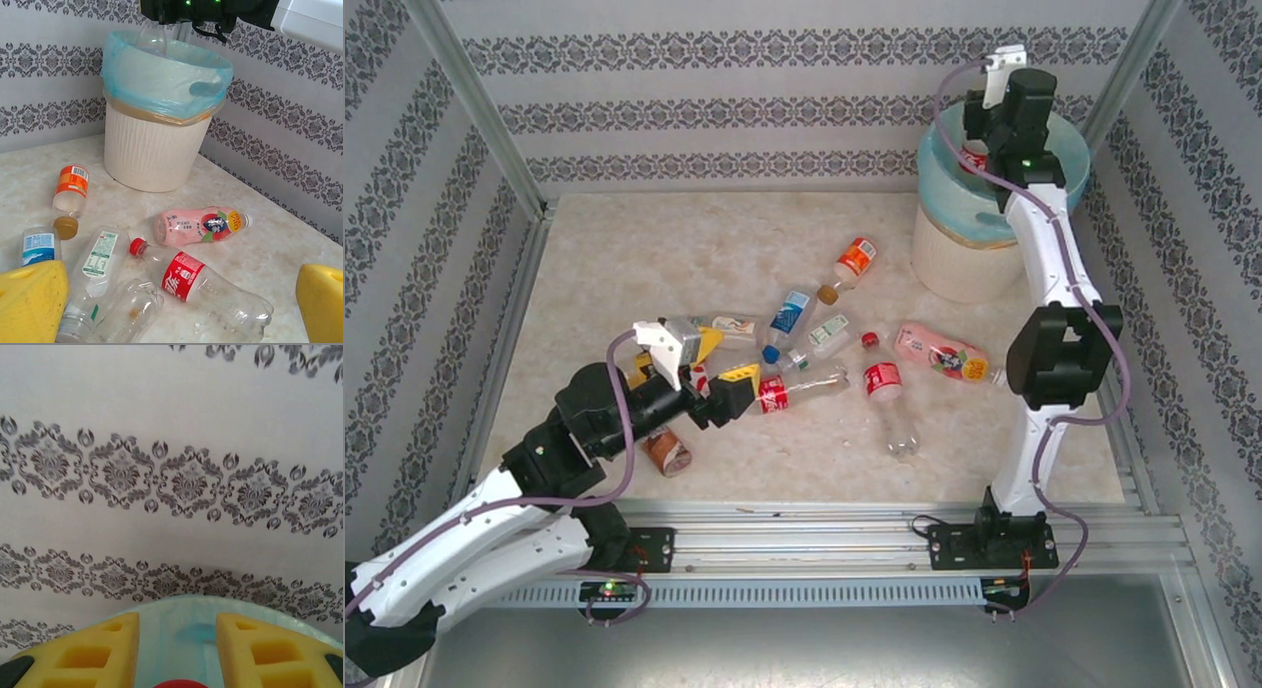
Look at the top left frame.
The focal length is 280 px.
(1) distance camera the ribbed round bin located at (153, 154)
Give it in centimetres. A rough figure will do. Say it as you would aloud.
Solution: Fifty-eight centimetres.
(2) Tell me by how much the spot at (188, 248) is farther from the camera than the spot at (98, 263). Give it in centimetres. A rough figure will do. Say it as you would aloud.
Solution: Fourteen centimetres.
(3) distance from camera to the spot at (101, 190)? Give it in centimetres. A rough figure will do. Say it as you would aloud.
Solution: Sixty-two centimetres.
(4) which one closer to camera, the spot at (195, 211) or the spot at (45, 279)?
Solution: The spot at (45, 279).
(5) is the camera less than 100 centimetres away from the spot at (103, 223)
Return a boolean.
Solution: True
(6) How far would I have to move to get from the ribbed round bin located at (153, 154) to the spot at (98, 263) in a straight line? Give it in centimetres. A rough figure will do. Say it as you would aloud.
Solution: Twenty-six centimetres.
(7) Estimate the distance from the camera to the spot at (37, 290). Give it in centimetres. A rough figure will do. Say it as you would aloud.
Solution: Eight centimetres.
